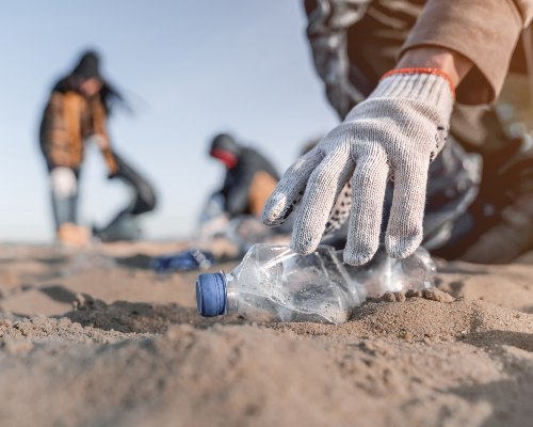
**Pick the farther one: the blue bottle cap @ (211, 294) or the plastic water bottle @ (307, 283).**
The plastic water bottle.

**Roughly how far is the plastic water bottle @ (307, 283) from the glove cuff @ (417, 85) in the actual scene?**
18.6 cm.

**The blue bottle cap @ (211, 294) — real length?**
3.1 cm.

